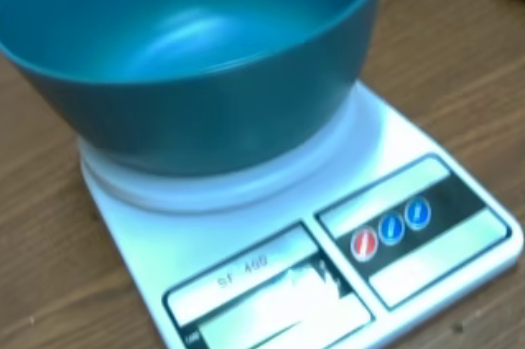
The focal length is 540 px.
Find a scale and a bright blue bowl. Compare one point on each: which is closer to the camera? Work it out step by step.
Scale: pixel (298, 255), depth ≈ 22.6 cm
Bright blue bowl: pixel (185, 38), depth ≈ 29.9 cm
Comparison: 22.6 < 29.9
Closer to the camera: scale
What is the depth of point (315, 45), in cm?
18.4
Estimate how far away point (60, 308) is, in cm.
24.5
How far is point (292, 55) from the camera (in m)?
0.180
